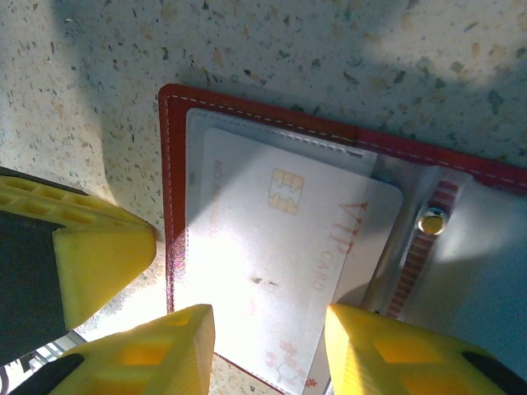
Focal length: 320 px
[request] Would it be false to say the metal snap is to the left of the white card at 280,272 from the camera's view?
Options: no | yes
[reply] yes
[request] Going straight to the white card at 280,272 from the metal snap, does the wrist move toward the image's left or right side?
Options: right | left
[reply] left
